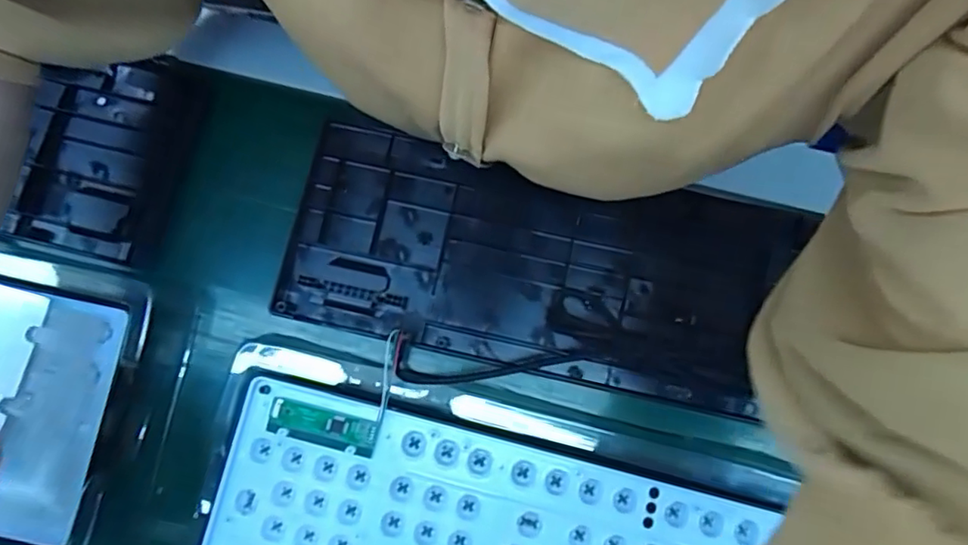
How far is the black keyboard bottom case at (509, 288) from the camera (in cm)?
35.9
